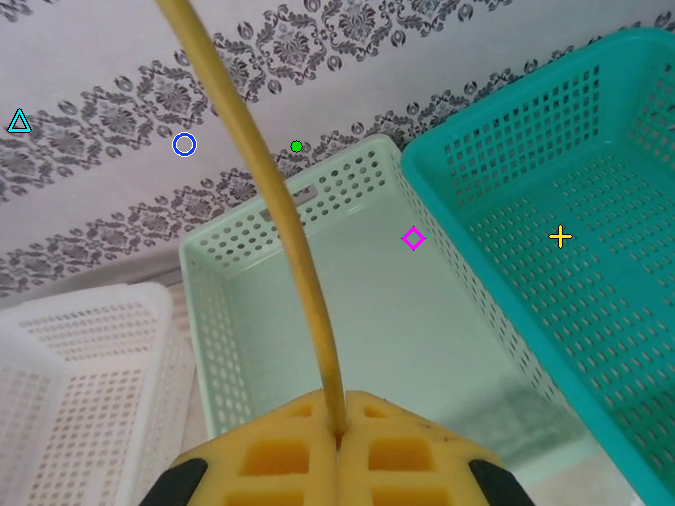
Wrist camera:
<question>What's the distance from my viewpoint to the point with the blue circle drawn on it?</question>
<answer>It's roughly 42.0 centimetres from the lens.</answer>
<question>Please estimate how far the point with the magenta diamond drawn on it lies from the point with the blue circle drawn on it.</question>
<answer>Estimated: 25.9 centimetres.</answer>
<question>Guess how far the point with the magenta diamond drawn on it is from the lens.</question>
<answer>Its depth is about 45.1 centimetres.</answer>
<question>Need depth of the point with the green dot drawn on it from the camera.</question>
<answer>Maybe 44.1 centimetres.</answer>
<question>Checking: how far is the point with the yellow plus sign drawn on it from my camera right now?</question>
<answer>Somewhere near 39.9 centimetres.</answer>
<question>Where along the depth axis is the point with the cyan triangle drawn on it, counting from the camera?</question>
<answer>Maybe 37.4 centimetres.</answer>
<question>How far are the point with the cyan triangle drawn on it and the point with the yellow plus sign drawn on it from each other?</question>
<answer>Best guess: 51.7 centimetres.</answer>
